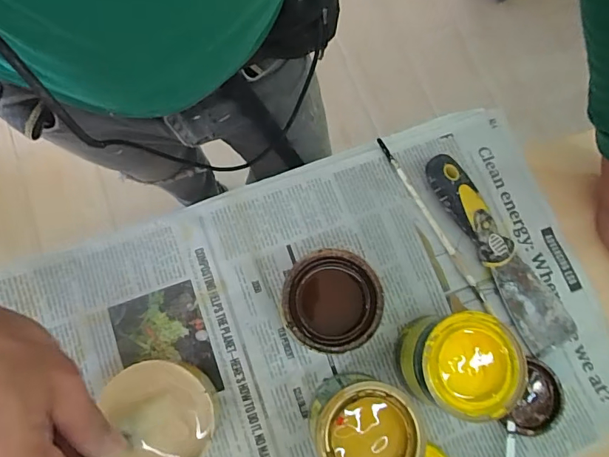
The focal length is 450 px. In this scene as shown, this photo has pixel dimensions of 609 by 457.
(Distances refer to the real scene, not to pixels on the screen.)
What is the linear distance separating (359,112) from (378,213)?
1.038 meters

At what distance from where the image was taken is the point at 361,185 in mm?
413

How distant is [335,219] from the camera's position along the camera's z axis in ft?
1.320

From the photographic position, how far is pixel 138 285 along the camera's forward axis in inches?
14.85

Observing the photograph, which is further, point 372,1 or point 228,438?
point 372,1

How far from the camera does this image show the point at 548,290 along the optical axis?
39.2cm

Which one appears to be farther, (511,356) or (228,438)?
(228,438)

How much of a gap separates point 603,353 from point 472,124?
0.769 feet

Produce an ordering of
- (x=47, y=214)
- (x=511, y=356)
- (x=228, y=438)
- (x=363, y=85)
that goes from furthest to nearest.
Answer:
1. (x=363, y=85)
2. (x=47, y=214)
3. (x=228, y=438)
4. (x=511, y=356)

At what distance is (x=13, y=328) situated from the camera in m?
0.241

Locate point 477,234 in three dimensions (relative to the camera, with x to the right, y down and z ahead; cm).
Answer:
(15.2, 0.6, 39.0)

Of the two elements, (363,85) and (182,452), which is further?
(363,85)

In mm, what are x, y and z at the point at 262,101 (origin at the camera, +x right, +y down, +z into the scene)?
(-51, -155, 545)

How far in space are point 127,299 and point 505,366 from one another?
0.976 feet

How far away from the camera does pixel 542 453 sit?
0.356 metres

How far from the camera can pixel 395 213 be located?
40.6cm

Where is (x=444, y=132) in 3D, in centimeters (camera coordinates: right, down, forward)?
(13.6, -9.3, 43.3)

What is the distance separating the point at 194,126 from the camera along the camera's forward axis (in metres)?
0.509

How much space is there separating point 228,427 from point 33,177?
3.658 ft

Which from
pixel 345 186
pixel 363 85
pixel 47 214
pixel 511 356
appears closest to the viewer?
pixel 511 356

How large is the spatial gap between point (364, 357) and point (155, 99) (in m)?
0.273

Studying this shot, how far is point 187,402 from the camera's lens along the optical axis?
0.337 meters

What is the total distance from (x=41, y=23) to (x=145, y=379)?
247 mm
